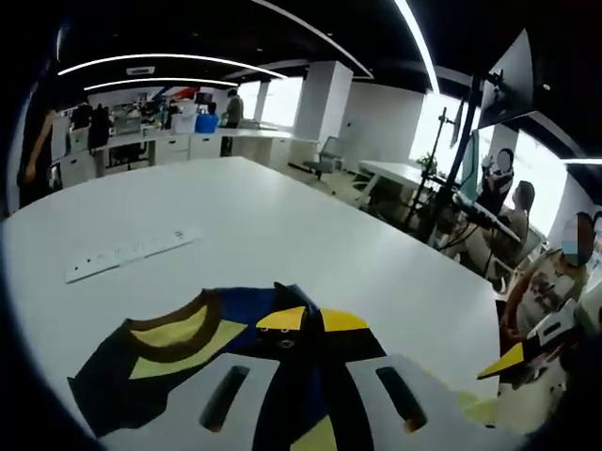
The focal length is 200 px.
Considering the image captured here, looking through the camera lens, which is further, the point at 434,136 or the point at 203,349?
the point at 434,136

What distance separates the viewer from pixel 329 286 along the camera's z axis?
0.956 ft

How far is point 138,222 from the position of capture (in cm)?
30.4

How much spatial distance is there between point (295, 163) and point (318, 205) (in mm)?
3246

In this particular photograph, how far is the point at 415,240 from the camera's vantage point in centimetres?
50.2

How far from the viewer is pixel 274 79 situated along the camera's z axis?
5.119 metres

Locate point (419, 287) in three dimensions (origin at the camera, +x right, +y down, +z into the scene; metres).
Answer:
(0.208, 0.120, 0.322)

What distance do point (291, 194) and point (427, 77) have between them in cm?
451.9

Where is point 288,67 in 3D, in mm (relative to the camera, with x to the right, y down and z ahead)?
(-610, -4421, 4339)

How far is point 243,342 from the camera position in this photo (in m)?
0.176

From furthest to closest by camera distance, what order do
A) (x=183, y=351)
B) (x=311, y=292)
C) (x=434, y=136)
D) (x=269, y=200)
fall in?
1. (x=434, y=136)
2. (x=269, y=200)
3. (x=311, y=292)
4. (x=183, y=351)

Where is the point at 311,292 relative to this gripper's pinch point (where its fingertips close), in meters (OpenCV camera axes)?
(0.005, 0.048, 0.149)

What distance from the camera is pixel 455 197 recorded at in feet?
1.981

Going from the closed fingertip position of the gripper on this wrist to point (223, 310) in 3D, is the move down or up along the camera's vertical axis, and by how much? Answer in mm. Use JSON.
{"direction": "down", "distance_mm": 53}

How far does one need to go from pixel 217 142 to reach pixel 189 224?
208.5 centimetres

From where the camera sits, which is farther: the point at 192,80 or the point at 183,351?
the point at 192,80

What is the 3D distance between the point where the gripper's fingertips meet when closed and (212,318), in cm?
14.1

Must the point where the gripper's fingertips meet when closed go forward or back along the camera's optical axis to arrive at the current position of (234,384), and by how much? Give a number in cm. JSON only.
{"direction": "back", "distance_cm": 7.9}

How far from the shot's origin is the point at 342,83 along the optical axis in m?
3.656

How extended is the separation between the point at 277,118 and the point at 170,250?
5981 mm

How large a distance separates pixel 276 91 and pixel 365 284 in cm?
654.0

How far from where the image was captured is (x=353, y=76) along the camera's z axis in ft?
13.474

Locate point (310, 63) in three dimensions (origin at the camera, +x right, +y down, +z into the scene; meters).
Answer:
(0.022, -3.739, 3.550)

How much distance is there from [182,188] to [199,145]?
1.787 metres

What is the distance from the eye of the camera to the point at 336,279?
0.309m

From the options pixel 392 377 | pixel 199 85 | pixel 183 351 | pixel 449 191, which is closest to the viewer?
pixel 392 377

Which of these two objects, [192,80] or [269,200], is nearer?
[269,200]
